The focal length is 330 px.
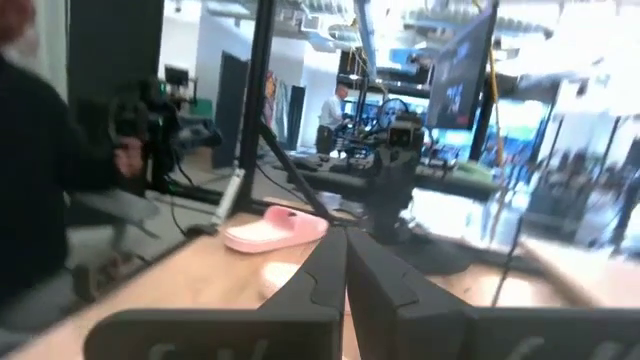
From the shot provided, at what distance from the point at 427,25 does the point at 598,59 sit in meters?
1.996

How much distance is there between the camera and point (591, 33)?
3653 millimetres

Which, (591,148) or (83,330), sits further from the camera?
(591,148)

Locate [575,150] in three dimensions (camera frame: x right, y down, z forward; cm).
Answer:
(312.9, -37.9, 387.3)

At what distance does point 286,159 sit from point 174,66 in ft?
13.679

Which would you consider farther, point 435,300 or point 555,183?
point 555,183

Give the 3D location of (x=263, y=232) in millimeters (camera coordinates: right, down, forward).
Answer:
(-108, 102, 650)

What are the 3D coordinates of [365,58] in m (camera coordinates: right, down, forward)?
(0.716, -1.831, 4.791)

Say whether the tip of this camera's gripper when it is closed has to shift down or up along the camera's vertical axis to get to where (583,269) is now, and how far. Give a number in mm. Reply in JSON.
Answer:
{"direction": "down", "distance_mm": 82}

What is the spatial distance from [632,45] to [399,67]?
2.574 m

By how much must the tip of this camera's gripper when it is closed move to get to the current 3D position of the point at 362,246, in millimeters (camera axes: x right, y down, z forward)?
(2, -1, -21)

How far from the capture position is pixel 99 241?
0.527 meters

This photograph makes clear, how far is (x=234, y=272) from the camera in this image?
52.4 cm

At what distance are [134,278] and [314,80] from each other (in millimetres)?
4742

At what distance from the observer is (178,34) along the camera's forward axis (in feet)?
13.773

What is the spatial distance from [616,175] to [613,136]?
0.450 metres

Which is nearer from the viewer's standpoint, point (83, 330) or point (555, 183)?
point (83, 330)

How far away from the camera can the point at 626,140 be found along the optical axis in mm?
3581

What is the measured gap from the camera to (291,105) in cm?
495.3

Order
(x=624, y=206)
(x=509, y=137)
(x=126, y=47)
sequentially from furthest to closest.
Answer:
(x=509, y=137) > (x=624, y=206) > (x=126, y=47)

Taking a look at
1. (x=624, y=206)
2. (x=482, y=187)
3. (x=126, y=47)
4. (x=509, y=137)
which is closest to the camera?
(x=482, y=187)

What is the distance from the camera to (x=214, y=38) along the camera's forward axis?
176.38 inches

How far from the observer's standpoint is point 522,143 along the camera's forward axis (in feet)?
13.792

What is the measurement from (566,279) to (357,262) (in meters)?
0.365

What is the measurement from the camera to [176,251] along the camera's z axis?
1.856 feet

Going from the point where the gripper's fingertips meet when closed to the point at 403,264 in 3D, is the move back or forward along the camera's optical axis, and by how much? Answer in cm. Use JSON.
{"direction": "back", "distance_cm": 3.2}

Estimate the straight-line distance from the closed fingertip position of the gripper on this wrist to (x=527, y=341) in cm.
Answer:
7.4
